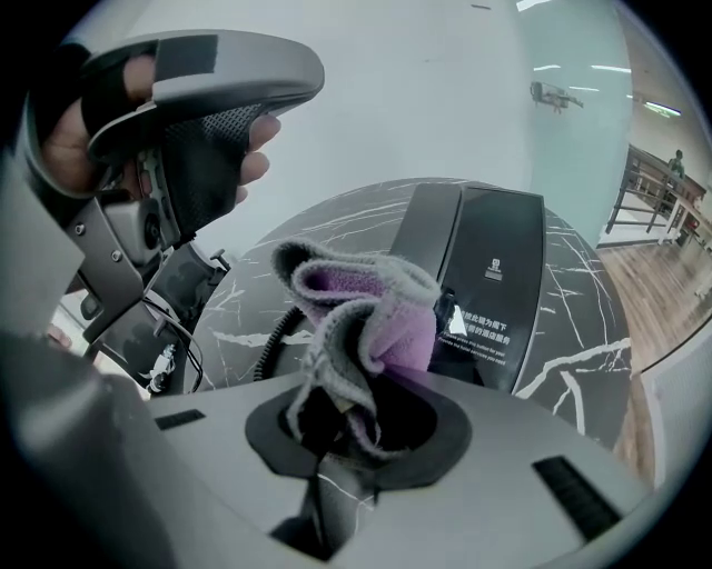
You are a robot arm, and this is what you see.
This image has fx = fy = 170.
Range to the point at x=493, y=307? Roughly is fine.
=> ~9 centimetres
Range to the point at x=471, y=392? Roughly is fine.
=> ~6 centimetres
Range to the point at x=339, y=239? Roughly is fine.
=> ~33 centimetres
Range to the point at x=451, y=259? Roughly is fine.
=> ~12 centimetres
Range to the point at x=460, y=372? Roughly is fine.
=> ~9 centimetres
